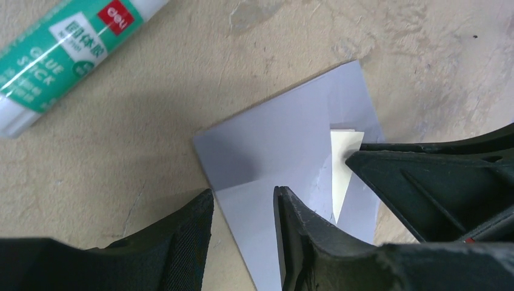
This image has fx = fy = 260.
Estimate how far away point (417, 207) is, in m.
0.174
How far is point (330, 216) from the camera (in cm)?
22.6
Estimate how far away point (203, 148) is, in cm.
14.0
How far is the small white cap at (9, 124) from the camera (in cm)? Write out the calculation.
Actual size ≈ 1.2 cm
Edge pixels: (3, 137), (20, 104)
Size in pixels = √((20 - 3)² + (137 - 104)²) = 37 px
Depth = focal length × actual size / size in pixels = 260 × 1.2 / 37 = 8.4 cm
